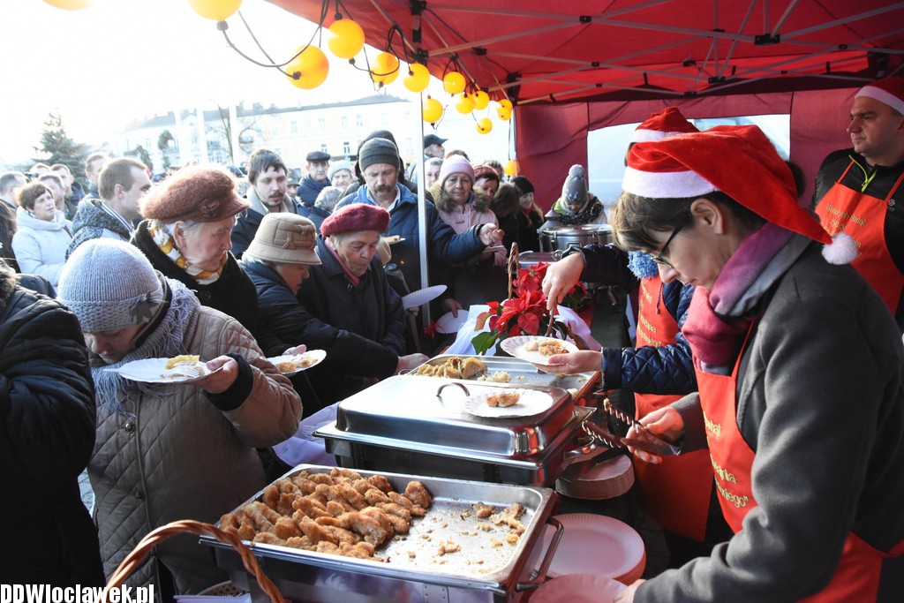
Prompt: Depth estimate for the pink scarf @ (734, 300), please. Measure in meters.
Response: Around 1.16 m

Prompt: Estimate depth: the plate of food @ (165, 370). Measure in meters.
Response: Around 1.53 m

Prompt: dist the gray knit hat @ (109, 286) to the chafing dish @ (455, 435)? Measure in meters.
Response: Around 0.77 m

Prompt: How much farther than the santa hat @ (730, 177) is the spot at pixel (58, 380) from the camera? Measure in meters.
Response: Around 0.27 m

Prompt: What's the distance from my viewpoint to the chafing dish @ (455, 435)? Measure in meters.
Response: Around 1.63 m

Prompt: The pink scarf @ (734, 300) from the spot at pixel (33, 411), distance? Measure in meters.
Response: Around 1.19 m

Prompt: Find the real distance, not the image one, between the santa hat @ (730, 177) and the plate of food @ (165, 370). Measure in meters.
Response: Around 1.09 m

